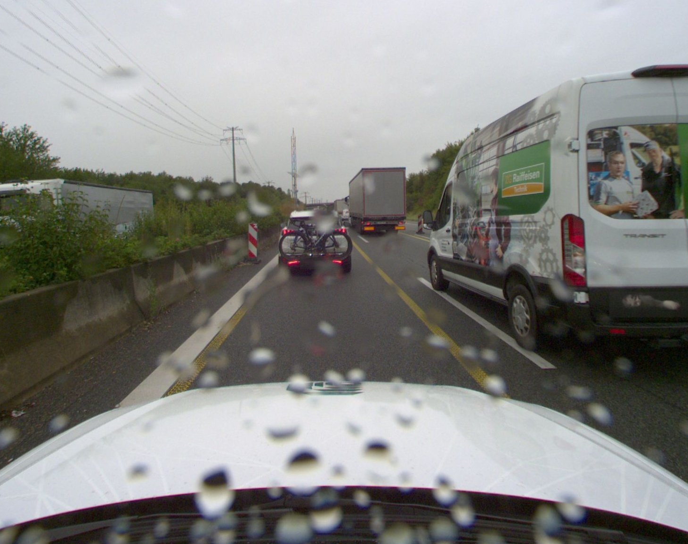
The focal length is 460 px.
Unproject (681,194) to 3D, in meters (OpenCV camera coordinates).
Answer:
(2.74, -0.64, 3.84)

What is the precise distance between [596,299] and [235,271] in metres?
9.27

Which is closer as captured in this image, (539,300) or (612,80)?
(612,80)

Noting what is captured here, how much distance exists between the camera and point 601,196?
3871mm

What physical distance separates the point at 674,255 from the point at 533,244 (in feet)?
3.89

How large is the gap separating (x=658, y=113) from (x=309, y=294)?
5.90m

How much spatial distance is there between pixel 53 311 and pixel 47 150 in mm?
39188

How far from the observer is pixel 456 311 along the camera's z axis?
6965mm

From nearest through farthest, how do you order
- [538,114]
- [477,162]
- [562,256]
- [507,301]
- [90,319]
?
[562,256] → [538,114] → [90,319] → [507,301] → [477,162]

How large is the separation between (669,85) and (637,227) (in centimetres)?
124

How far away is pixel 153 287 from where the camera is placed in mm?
6827

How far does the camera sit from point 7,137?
3335 cm

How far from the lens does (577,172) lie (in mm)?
3938

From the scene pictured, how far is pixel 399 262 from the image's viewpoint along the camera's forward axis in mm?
13469

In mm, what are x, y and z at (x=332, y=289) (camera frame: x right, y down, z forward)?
(-241, 298, 8962)

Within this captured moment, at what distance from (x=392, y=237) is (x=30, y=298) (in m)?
22.6

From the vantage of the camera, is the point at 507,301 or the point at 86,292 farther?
the point at 507,301

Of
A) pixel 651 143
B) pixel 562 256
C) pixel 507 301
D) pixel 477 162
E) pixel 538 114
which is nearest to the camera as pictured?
pixel 651 143

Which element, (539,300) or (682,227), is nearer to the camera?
(682,227)

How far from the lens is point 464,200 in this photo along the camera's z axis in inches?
275

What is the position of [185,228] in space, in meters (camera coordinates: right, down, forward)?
(-3.77, -1.04, 10.56)

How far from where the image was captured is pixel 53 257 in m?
4.94

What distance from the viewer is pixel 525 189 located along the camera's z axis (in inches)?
193
